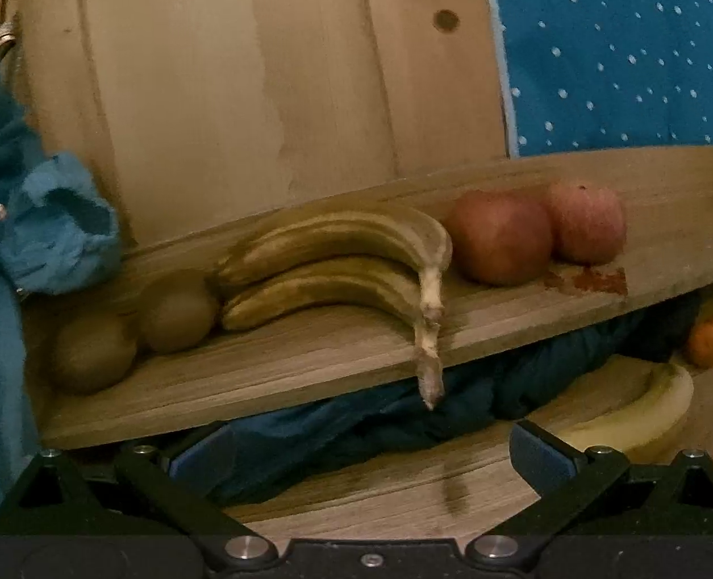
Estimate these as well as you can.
> From the camera's point of view, which is nearer: the point at <190, 220> or the point at <309, 459>?
the point at <309, 459>
> I want to know how far the point at <174, 217> is from the camera. Report lengths in m.
~0.291 metres
> Would the point at <479, 59> be more than 0.54 metres from the camera in this shot?
nope
> The point at <168, 255> is how far from the camera? Report lengths in m.
~0.270 metres
> Has the point at <137, 245> got more than 0.55 metres of space between it and the camera?
nope
> quick q: the point at <172, 159> under 0.12 metres from the cam?
nope
